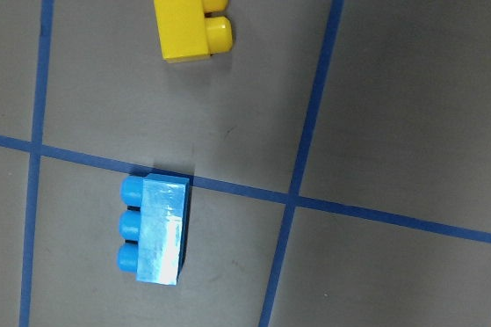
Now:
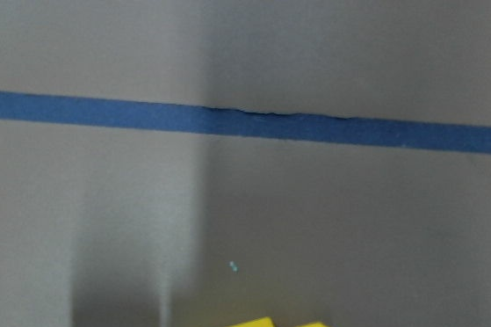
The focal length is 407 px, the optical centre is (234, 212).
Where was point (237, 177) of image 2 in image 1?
out of view
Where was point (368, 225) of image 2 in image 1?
out of view
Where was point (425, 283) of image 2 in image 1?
out of view
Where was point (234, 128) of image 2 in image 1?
out of view
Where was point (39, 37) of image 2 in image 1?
out of view
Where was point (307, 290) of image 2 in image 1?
out of view
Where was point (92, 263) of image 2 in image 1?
out of view
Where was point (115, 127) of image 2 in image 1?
out of view
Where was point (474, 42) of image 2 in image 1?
out of view
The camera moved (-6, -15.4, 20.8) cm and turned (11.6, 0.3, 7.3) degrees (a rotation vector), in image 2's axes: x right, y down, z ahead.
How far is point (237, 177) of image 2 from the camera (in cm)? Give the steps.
In image 1: out of view, so can't triangulate
Depth ≈ 15.1 cm
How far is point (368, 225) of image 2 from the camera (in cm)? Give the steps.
In image 1: out of view, so can't triangulate
Depth ≈ 15.4 cm
